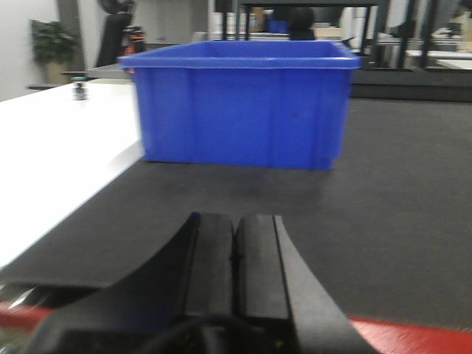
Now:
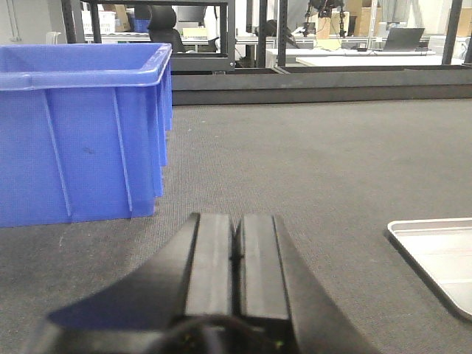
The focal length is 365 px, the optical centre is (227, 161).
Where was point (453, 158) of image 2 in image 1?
out of view
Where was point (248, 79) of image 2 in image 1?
[395, 75]
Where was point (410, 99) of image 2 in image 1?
out of view
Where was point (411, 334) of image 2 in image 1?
out of view
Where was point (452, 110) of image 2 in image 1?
out of view
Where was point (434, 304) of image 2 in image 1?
out of view
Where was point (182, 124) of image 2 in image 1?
hidden
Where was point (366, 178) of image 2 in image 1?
out of view
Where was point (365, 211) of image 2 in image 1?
out of view
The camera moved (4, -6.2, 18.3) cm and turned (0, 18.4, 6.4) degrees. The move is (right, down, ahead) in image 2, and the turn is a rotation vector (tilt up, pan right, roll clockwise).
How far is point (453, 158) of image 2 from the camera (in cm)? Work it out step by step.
Same point in image 1: out of view, so can't triangulate
Depth ≈ 62.6 cm
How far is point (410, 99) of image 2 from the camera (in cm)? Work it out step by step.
Same point in image 1: out of view, so can't triangulate
Depth ≈ 107.3 cm
